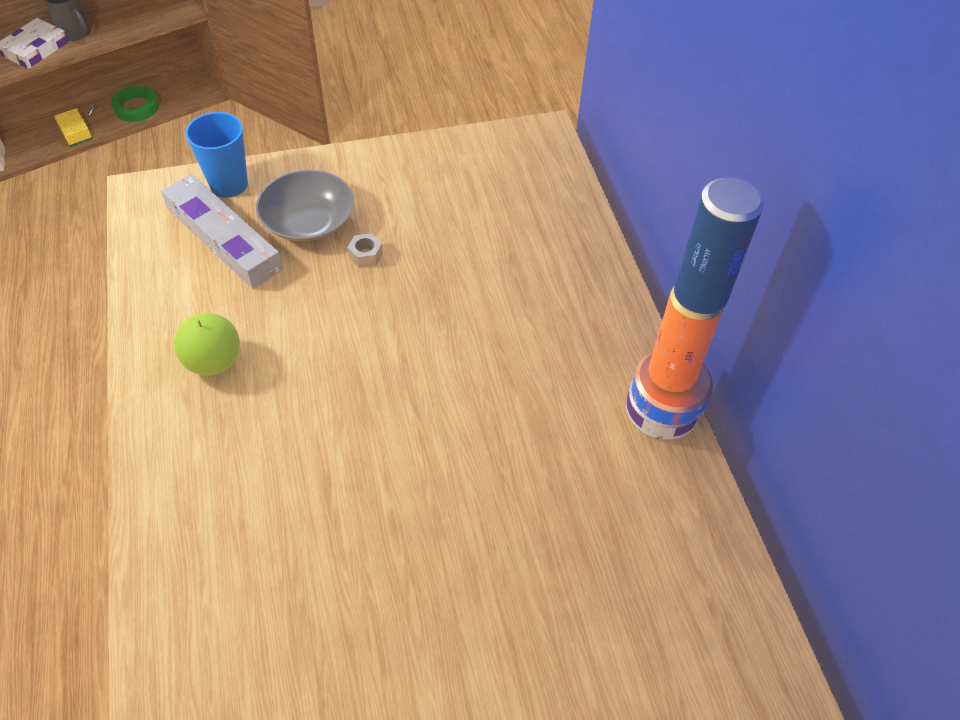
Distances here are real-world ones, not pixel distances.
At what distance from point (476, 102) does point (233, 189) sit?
4.158 feet

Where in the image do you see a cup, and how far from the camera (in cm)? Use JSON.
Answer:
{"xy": [220, 160], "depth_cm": 117.3}

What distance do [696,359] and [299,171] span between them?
0.61 meters

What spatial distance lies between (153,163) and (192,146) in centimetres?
115.1

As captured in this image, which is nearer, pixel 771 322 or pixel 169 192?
pixel 771 322

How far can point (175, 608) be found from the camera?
0.90m

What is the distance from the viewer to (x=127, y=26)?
2.12 metres

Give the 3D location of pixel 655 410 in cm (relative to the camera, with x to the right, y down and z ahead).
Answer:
(19.0, 5.5, 97.8)

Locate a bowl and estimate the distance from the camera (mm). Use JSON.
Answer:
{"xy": [305, 205], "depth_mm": 1225}

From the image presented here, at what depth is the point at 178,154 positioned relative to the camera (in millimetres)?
2230

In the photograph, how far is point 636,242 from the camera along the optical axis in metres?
1.24

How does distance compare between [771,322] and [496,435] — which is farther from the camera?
[496,435]

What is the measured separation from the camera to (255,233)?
115.1 centimetres

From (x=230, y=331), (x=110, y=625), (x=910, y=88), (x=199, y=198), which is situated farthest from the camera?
(x=199, y=198)

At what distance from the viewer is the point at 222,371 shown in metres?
1.05

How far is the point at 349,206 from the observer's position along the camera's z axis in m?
1.20

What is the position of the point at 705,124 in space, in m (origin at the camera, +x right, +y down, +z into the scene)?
(0.241, -0.251, 0.964)

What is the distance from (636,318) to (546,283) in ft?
0.40

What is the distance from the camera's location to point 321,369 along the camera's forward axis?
1.07 metres
